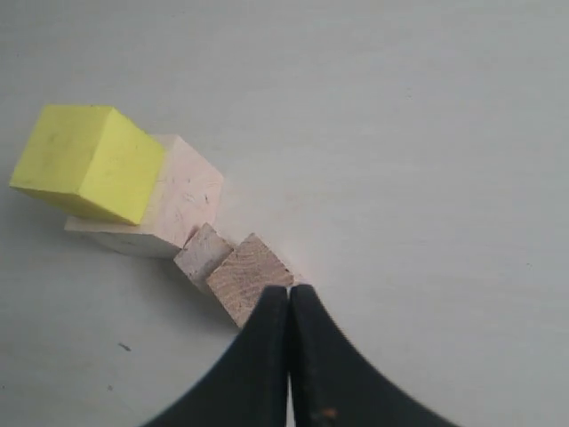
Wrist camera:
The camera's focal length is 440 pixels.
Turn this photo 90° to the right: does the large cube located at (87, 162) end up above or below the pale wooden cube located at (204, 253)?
above

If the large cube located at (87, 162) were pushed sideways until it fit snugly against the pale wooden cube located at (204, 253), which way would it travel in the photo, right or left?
right

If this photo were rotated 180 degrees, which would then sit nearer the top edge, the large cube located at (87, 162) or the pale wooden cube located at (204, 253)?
the pale wooden cube

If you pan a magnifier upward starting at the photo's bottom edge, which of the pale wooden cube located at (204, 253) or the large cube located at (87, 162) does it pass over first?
the pale wooden cube

